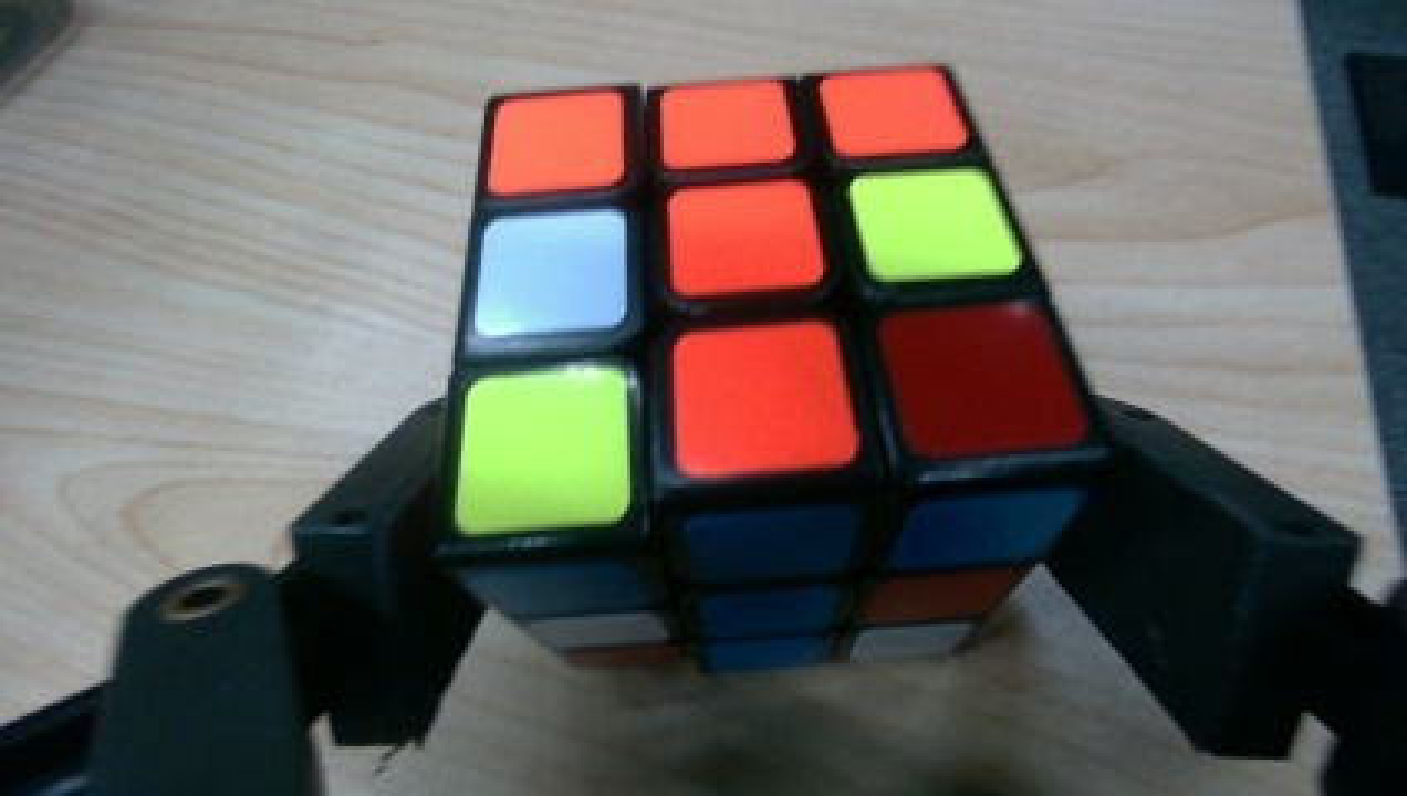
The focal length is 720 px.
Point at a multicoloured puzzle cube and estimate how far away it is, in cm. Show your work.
Position in the image: (774, 446)
Opposite edges: (448, 393), (1071, 353)
Size in the image = sqrt((1071 - 448)^2 + (393 - 353)^2) = 624 px
True size ≈ 5.1 cm
Distance = focal length * true size / size in the image = 720 * 5.1 / 624 = 5.9 cm
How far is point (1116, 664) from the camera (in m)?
0.104
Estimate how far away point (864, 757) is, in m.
0.099
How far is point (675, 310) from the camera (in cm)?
6.2
